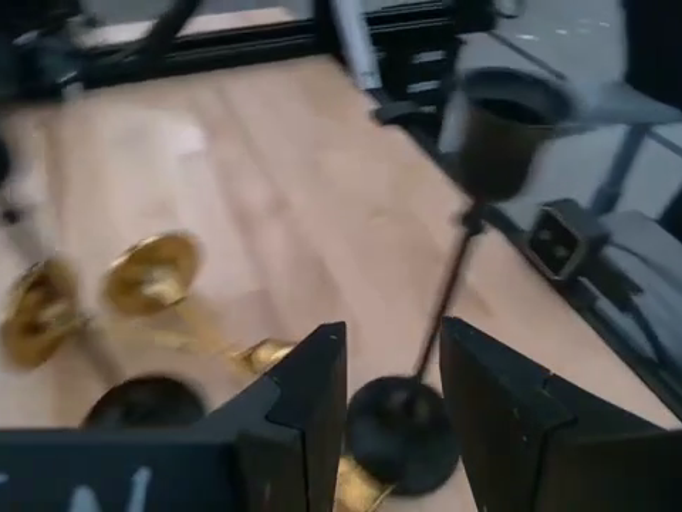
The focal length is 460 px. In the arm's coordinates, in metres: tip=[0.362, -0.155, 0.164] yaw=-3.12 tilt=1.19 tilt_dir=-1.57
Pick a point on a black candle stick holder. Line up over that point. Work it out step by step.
Black candle stick holder: pixel (399, 440)
Going straight down, the gripper lands: below the picture
Offset right in the picture ≈ 0.018 m
Offset up in the picture ≈ 0.050 m
Picture right, in the arm's axes = (cos(yaw), sin(yaw)) = (cos(-3.12), sin(-3.12)) = (-1.000, -0.022)
Picture up, in the arm's axes = (-sin(yaw), cos(yaw)) = (0.022, -1.000)
Move = offset right × picture right + offset up × picture up = 0.018 × (-1.000, -0.022) + 0.050 × (0.022, -1.000) = (-0.017, -0.050) m
New position = tip + move = (0.362, -0.155) + (-0.017, -0.050) = (0.345, -0.205) m
Distance to move = √((-0.017)² + (-0.050)²) = 0.053 m
Lined up already (within 0.02 m)? 0.053 ≥ 0.02, so no
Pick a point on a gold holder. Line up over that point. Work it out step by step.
Gold holder: pixel (43, 322)
Going straight down, the gripper lands: below the picture
Offset right in the picture ≈ -0.179 m
Offset up in the picture ≈ 0.096 m
Picture right, in the arm's axes = (cos(yaw), sin(yaw)) = (cos(-3.12), sin(-3.12)) = (-1.000, -0.022)
Picture up, in the arm's axes = (-sin(yaw), cos(yaw)) = (0.022, -1.000)
Move = offset right × picture right + offset up × picture up = -0.179 × (-1.000, -0.022) + 0.096 × (0.022, -1.000) = (0.181, -0.092) m
New position = tip + move = (0.362, -0.155) + (0.181, -0.092) = (0.543, -0.247) m
Distance to move = √(0.181² + (-0.092)²) = 0.203 m
Lined up already (within 0.02 m)? 0.203 ≥ 0.02, so no
